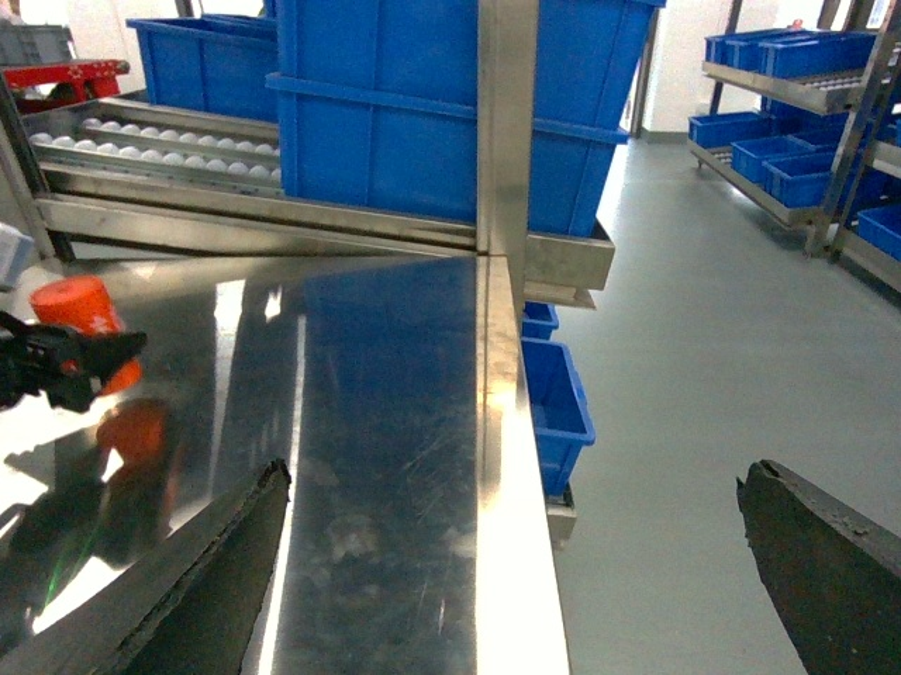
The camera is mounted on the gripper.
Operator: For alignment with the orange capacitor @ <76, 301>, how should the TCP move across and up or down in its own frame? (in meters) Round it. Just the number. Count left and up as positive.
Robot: [0.29, -0.10]
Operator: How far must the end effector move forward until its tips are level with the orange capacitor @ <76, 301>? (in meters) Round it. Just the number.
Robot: 0.29
